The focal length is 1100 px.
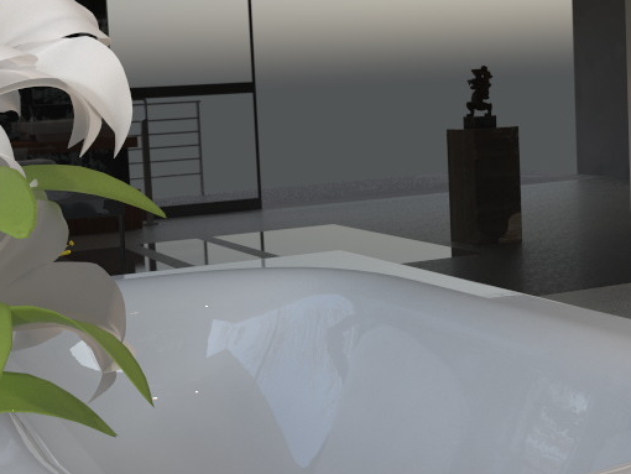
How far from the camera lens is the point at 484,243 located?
192 inches

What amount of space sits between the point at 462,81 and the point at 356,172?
2.10 feet

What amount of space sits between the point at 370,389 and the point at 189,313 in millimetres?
537

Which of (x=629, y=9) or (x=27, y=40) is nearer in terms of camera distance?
(x=27, y=40)

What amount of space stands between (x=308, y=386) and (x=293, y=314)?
7.7 inches

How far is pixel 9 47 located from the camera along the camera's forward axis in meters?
0.62

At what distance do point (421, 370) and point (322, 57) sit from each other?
2259 mm

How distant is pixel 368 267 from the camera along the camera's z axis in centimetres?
290

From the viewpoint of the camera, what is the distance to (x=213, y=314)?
2.87 metres

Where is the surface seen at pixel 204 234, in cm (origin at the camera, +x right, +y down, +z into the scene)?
(-44, -1, 431)

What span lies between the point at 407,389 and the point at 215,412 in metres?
0.57

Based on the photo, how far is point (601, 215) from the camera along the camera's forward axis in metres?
5.15

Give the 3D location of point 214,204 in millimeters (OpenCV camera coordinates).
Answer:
(-399, -127, 4316)

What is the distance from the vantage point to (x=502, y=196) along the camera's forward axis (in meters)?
4.90

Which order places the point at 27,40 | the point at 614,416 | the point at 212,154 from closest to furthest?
the point at 27,40, the point at 614,416, the point at 212,154

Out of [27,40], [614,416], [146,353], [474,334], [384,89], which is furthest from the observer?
[384,89]

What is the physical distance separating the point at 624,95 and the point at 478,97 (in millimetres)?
797

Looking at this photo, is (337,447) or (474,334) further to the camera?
(337,447)

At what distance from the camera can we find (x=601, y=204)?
514 centimetres

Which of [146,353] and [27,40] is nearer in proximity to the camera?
[27,40]

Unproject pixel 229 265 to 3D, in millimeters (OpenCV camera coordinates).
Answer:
(-239, 79, 3043)

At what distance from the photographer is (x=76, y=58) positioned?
2.16 ft

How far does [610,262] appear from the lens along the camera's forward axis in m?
5.20
